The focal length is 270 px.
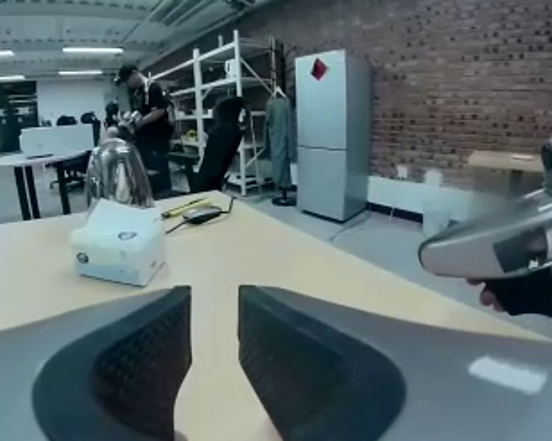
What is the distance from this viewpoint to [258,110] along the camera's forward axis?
11.122ft

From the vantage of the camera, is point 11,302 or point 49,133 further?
point 49,133

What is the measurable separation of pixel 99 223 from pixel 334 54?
2.20 meters

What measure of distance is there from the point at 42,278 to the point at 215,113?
1.07 metres

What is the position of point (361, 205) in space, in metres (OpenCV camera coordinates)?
(0.833, -0.132, 2.694)

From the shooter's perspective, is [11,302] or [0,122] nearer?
[11,302]

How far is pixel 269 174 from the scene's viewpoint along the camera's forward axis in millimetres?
3339

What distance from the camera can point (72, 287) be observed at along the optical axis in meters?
0.35

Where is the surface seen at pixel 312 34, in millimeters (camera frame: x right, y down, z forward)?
(496, -1987, 2558)

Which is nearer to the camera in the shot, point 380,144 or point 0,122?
point 380,144

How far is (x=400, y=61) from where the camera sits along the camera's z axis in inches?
84.18

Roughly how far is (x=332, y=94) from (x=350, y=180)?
0.75m

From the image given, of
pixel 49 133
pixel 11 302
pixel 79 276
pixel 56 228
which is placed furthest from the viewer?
pixel 49 133

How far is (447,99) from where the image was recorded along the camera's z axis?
202.3 cm

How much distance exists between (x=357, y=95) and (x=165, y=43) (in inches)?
157.59

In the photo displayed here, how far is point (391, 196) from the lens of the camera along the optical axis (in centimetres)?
264.5

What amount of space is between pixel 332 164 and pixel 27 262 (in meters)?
2.24

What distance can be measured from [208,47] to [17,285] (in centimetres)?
442.1

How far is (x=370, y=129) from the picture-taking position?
98.74 inches

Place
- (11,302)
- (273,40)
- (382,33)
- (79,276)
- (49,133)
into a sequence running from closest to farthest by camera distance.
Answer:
(11,302), (79,276), (49,133), (382,33), (273,40)

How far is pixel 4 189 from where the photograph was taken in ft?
9.34

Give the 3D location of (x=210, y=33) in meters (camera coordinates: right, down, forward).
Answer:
(-0.928, -2.941, 3.498)

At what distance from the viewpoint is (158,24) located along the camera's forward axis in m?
3.25
